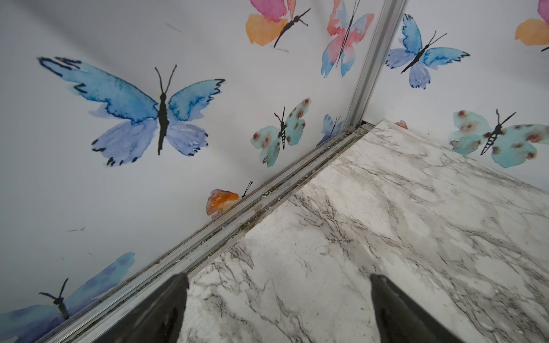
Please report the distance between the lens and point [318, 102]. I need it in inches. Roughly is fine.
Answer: approximately 16 in
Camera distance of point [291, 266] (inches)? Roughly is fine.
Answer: approximately 9 in
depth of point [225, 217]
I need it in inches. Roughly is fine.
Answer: approximately 13 in
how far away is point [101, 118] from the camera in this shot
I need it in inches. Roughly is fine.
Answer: approximately 7 in
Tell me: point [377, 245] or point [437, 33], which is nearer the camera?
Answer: point [377, 245]
